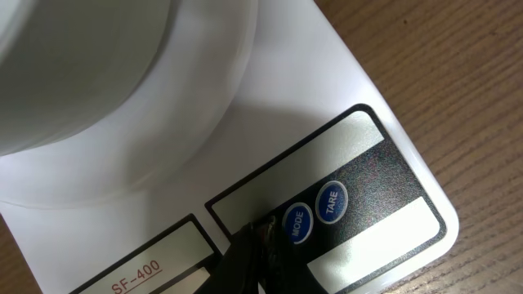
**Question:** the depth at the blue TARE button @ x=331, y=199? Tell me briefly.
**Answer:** The camera is separated from the blue TARE button @ x=331, y=199 by 3.7 in.

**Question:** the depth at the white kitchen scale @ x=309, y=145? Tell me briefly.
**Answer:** The camera is separated from the white kitchen scale @ x=309, y=145 by 3.6 in.

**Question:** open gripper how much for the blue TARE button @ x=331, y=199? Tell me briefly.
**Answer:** Edge to edge, the blue TARE button @ x=331, y=199 spans 0.4 in.

